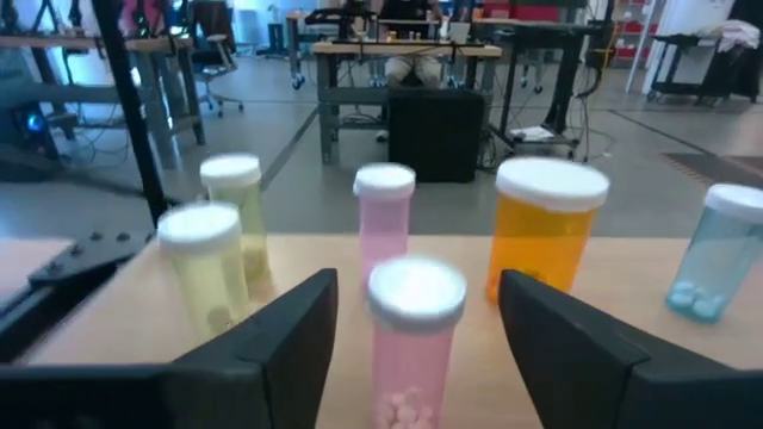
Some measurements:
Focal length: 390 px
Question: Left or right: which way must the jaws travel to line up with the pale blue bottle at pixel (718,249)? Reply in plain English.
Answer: Right, that's it.

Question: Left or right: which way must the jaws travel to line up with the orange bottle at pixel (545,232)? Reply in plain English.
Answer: Right, that's it.

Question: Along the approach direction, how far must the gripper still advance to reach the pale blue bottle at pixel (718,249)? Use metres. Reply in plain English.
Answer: 0.059 meters forward.

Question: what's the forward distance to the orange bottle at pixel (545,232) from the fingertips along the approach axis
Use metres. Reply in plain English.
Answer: I'd say 0.054 meters.

